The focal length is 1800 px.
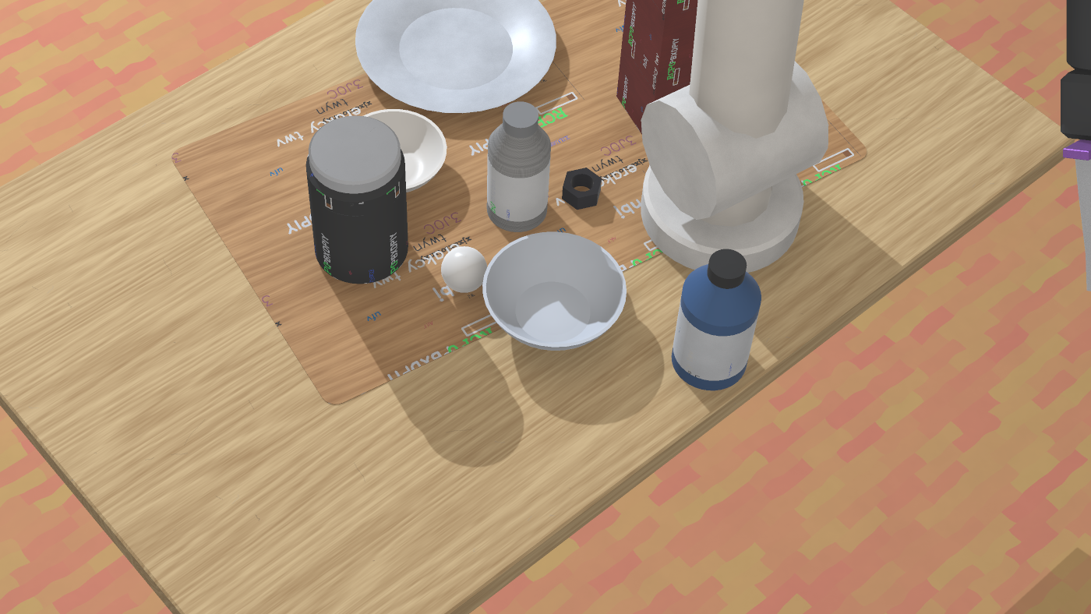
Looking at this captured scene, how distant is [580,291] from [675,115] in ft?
0.592

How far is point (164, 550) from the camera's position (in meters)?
1.398

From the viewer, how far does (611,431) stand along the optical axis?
1.479 m

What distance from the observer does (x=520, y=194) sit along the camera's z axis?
155.6 centimetres

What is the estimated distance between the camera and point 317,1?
8.963 feet

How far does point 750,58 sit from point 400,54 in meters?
0.431

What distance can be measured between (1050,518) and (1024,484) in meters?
0.055

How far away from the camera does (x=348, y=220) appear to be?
4.857ft

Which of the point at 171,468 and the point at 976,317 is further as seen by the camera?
the point at 976,317

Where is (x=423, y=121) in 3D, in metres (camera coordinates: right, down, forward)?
(-0.111, -0.169, 1.635)

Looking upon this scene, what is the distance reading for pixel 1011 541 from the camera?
2221mm

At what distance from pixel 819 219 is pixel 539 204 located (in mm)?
256

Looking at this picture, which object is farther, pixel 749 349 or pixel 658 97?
pixel 658 97

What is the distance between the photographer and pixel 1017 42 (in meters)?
2.736

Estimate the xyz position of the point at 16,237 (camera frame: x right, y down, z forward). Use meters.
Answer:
(-0.463, -0.061, 1.574)

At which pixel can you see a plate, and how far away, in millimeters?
(456, 51), 1721 millimeters

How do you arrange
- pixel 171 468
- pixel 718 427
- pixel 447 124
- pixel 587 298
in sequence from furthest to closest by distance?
pixel 718 427, pixel 447 124, pixel 587 298, pixel 171 468

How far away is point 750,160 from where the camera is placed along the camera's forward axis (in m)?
1.479
